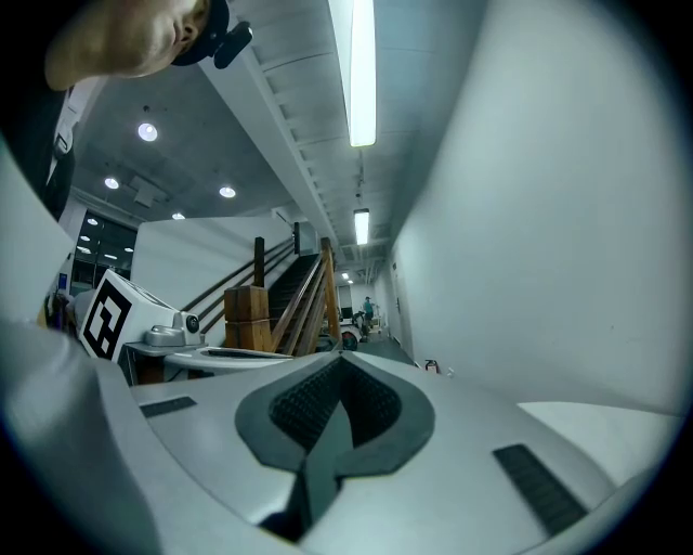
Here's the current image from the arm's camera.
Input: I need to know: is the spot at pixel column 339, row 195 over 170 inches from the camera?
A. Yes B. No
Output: B
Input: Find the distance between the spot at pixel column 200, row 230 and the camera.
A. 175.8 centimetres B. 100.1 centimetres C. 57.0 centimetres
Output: A
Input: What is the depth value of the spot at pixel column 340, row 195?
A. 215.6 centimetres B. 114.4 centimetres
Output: A
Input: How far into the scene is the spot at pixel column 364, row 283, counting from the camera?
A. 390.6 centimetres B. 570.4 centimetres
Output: B
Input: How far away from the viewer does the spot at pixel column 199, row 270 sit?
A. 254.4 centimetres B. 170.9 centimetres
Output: B
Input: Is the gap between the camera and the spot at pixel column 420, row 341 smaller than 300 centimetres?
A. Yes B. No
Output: A
